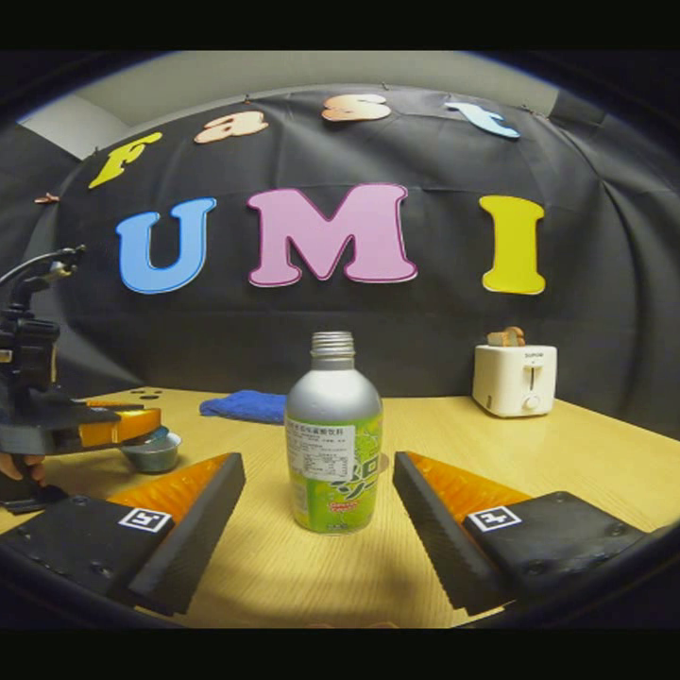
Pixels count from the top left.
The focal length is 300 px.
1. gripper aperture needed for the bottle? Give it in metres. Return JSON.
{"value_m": 0.064}
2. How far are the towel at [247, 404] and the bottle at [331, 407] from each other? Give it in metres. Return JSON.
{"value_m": 0.467}
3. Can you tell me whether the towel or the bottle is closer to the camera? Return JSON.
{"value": "bottle"}
